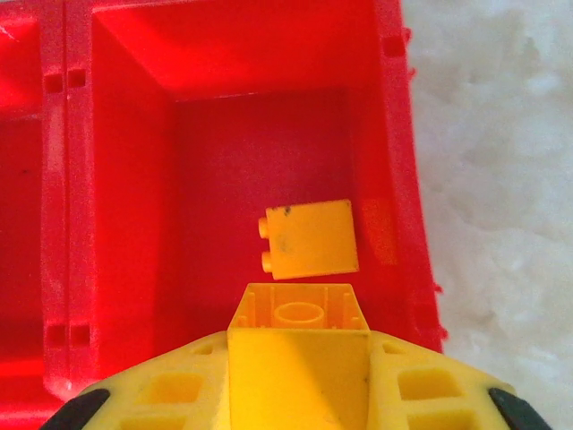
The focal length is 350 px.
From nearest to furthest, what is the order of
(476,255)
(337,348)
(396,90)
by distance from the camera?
(337,348) < (396,90) < (476,255)

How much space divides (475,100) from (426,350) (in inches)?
6.53

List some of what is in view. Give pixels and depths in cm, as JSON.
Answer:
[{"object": "yellow brick", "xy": [299, 349], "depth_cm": 7.4}]

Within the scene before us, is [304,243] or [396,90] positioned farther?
[304,243]

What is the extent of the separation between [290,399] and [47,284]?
0.312ft

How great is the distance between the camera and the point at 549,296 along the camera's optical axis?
180 millimetres

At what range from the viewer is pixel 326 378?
7.4cm

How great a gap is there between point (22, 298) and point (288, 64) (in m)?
0.197

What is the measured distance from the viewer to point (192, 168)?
7.76 inches

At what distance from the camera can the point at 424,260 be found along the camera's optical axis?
113 millimetres

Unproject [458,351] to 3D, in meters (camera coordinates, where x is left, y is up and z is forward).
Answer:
(-0.089, -0.069, 0.181)

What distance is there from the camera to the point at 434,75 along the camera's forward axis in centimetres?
19.4

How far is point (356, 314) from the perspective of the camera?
0.088 meters

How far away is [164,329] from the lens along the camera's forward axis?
166 mm

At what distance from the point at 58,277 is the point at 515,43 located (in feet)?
0.808

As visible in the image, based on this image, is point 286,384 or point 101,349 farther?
point 101,349

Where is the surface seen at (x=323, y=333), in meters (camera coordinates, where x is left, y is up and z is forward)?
(-0.008, -0.024, 0.073)

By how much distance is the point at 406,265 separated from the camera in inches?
4.44
